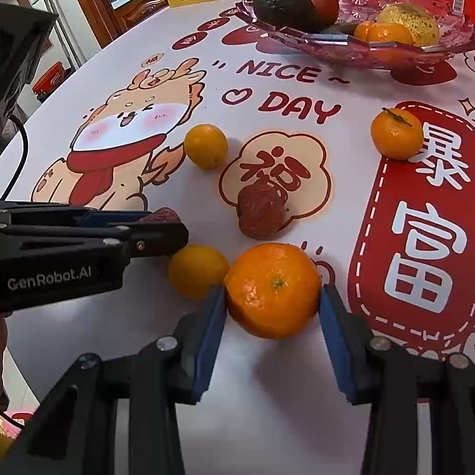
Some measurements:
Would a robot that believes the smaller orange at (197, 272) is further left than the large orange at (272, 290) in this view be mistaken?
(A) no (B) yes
(A) no
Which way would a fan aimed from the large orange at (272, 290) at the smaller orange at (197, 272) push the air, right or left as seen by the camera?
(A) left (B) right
(A) left
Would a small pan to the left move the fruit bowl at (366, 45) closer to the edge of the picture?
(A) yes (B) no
(A) yes
